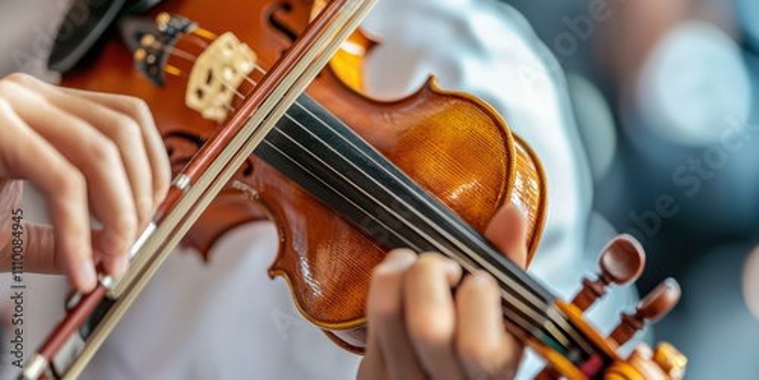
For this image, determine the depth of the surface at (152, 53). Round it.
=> It's about 70cm away.
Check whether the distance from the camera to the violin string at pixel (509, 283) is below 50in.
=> yes
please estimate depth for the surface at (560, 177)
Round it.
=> The camera is 90cm from the surface at (560, 177).
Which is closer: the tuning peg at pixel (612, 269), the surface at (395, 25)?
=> The tuning peg at pixel (612, 269), it seems.
